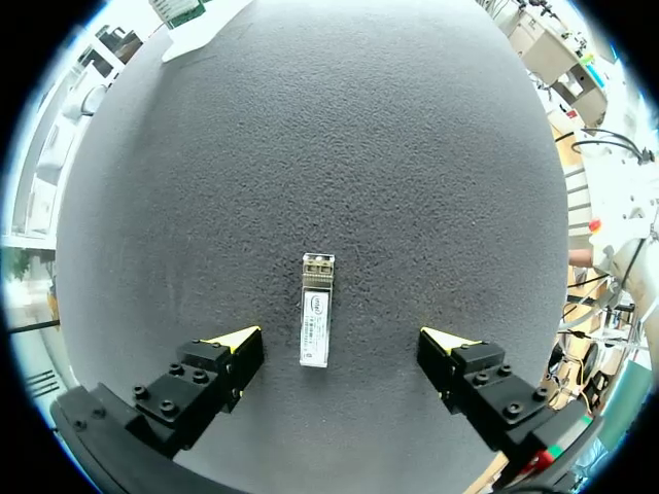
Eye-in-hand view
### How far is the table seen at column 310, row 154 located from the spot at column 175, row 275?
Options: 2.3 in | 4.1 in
4.1 in

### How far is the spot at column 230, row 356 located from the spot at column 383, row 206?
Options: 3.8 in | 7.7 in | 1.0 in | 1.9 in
3.8 in

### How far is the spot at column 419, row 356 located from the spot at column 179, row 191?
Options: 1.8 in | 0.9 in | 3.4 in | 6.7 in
6.7 in

